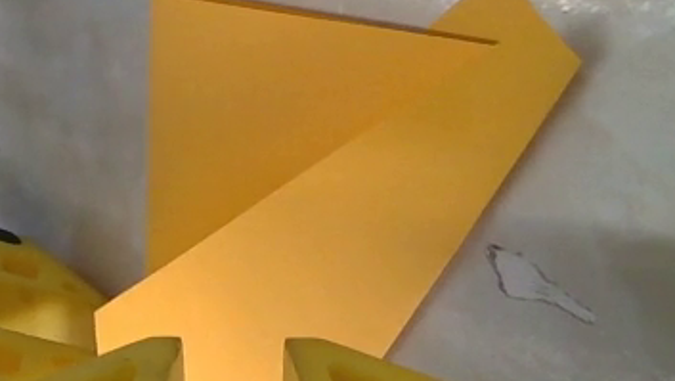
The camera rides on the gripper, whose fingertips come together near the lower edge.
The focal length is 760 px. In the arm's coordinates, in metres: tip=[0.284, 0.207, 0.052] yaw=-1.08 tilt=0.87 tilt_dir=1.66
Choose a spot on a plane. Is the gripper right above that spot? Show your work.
Plane: pixel (326, 179)
Where the gripper would land: (414, 287)
Offset right in the image ≈ -0.015 m
Offset up in the image ≈ 0.016 m
Image right, in the arm's axes = (cos(yaw), sin(yaw)) = (cos(-1.08), sin(-1.08)) = (0.471, -0.882)
Image up, in the arm's axes = (-sin(yaw), cos(yaw)) = (0.882, 0.471)
Move = offset right × image right + offset up × image up = -0.015 × (0.471, -0.882) + 0.016 × (0.882, 0.471) = (0.007, 0.021) m
Target = tip + move = (0.284, 0.207) + (0.007, 0.021) = (0.291, 0.228) m
Distance to move = √(0.007² + 0.021²) = 0.022 m
Lined up (within 0.02 m)? 0.022 ≥ 0.02, so no
